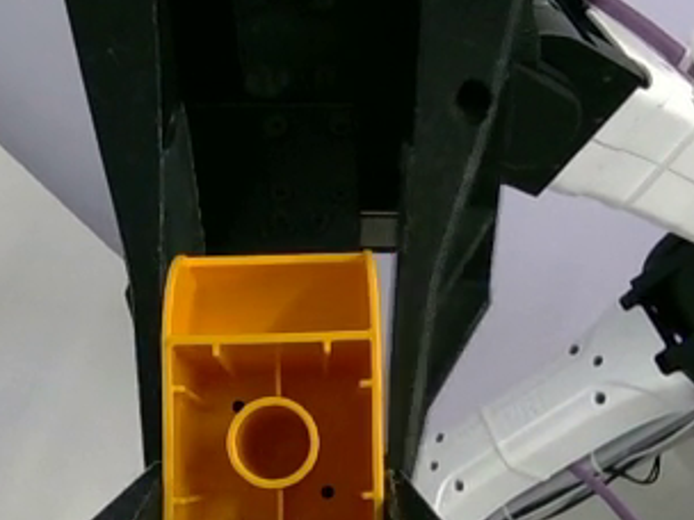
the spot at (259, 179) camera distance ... 221 mm.
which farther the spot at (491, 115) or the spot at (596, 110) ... The spot at (596, 110).
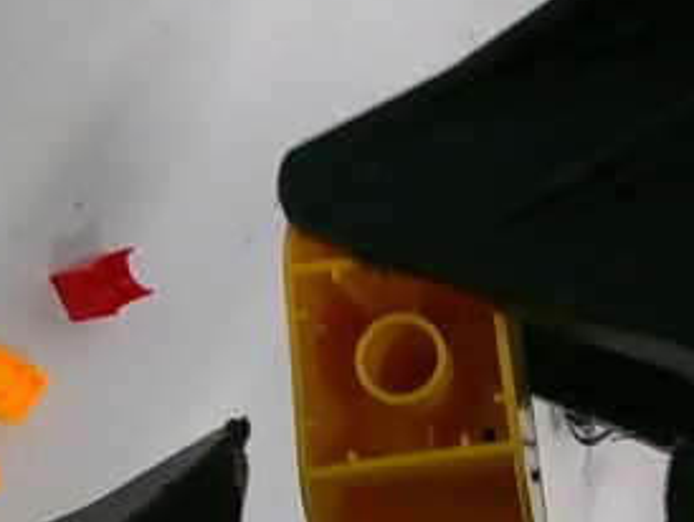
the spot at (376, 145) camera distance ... 144 mm.
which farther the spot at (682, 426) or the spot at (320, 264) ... The spot at (682, 426).
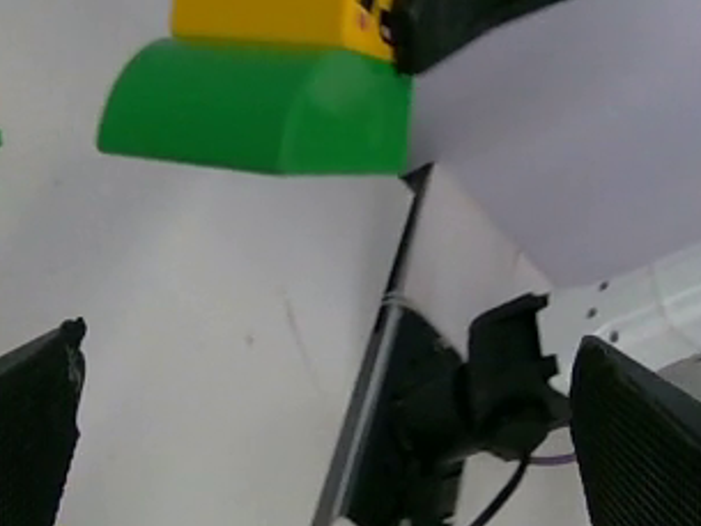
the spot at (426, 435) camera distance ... 625 mm.
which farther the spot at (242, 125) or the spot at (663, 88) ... The spot at (663, 88).
